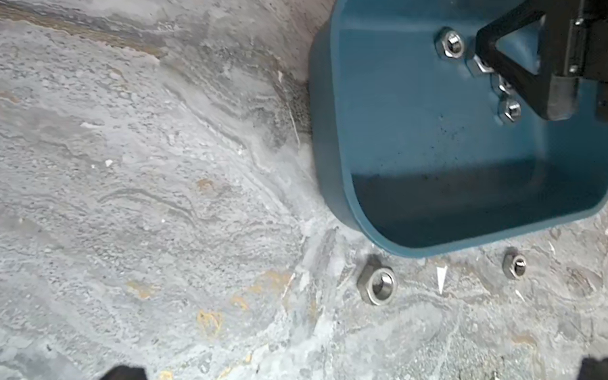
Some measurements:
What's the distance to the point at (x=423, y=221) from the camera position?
32.2 cm
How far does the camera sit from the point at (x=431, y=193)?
33.2 cm
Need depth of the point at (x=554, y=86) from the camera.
19.2 cm
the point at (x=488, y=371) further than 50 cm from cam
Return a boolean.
False
